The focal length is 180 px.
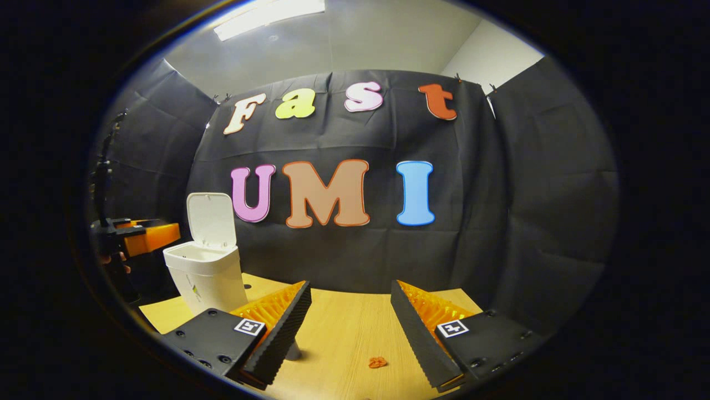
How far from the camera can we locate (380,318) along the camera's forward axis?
524 mm

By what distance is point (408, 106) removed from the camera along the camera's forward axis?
70.1 cm

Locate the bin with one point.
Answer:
(208,278)

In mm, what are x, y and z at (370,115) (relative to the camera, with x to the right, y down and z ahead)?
(91, -526, 716)

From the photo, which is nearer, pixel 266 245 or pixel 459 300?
pixel 459 300

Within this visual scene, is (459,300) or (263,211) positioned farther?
(263,211)

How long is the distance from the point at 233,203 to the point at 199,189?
359 mm

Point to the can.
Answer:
(293, 351)

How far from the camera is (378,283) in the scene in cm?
70.4

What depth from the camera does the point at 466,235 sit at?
2.134ft

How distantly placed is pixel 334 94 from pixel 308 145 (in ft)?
1.277

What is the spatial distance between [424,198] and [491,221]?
34.8 cm

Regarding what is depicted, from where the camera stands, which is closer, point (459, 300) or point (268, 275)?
point (459, 300)

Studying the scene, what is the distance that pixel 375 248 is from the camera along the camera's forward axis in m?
0.701

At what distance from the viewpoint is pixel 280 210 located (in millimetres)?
741

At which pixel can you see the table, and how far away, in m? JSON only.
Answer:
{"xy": [344, 333], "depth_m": 0.438}

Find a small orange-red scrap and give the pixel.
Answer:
(378,362)

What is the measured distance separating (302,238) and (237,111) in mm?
1038

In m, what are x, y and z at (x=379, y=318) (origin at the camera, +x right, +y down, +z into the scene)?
(0.097, 0.386, 0.524)

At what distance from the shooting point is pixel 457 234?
0.657 m

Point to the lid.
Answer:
(209,219)

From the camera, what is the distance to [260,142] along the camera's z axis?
76.5cm
